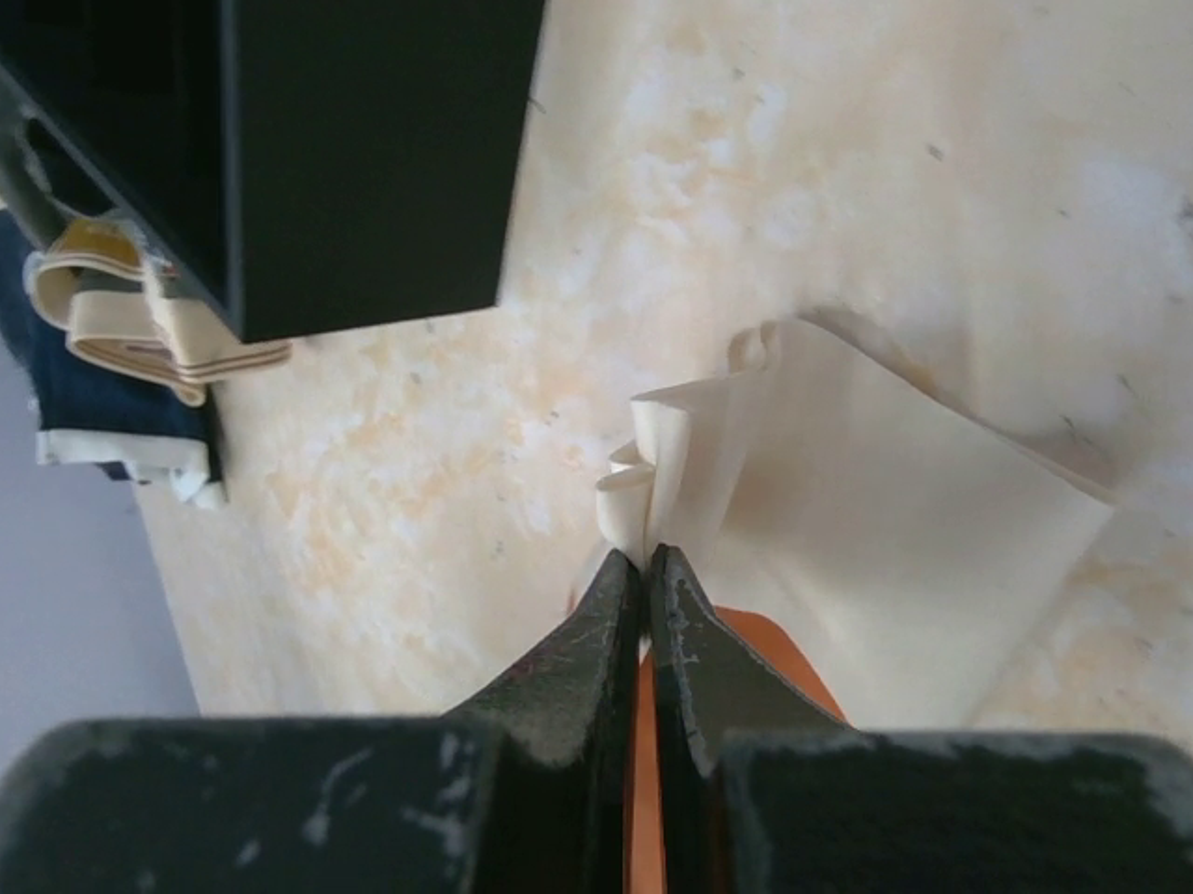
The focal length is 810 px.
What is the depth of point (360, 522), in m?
0.355
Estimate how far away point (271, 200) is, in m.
0.180
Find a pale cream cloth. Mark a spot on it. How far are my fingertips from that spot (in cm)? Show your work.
Where the fingertips would meet: pixel (650, 563), depth ≈ 14.9 cm
Pale cream cloth: pixel (865, 520), depth ≈ 17.2 cm
Ahead = object depth - fingertip depth = 17.2 - 14.9 = 2.3 cm
Right of the fingertips ≈ 4.5 cm
Down from the fingertips ≈ -0.6 cm
Total distance = √(ahead² + right² + down²) = √(2.3² + 4.5² + (-0.6)²) = 5.1 cm
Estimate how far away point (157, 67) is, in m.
0.282
